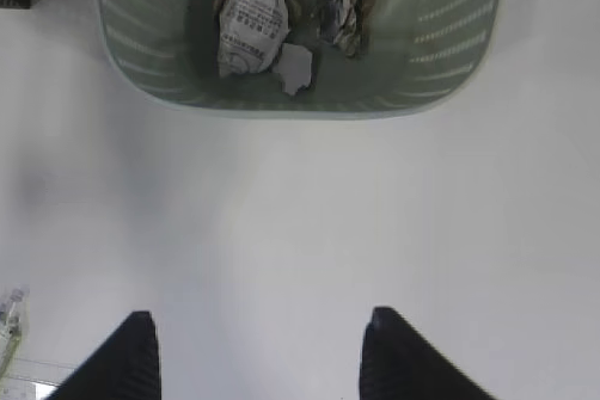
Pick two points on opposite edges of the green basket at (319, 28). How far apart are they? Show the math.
True size ≈ 14.6 cm
Edges: (102, 28), (491, 28)
Size in pixels = 491 - 102 = 389 px
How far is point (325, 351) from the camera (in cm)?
31.4
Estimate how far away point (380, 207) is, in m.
0.31
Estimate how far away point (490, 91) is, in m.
0.30
